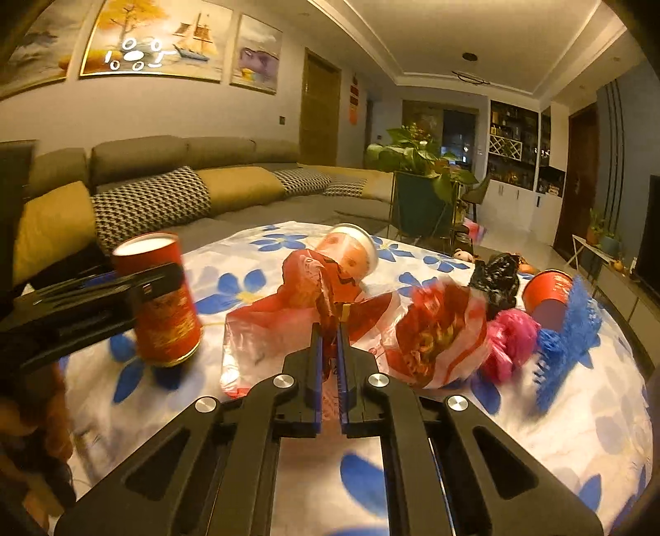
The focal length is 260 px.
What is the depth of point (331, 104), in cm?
289.9
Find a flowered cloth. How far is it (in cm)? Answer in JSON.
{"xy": [347, 484], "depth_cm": 11.0}
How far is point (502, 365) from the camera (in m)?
0.165
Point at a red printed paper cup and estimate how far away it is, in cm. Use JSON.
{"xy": [347, 244], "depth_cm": 27.0}
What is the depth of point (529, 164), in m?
3.168
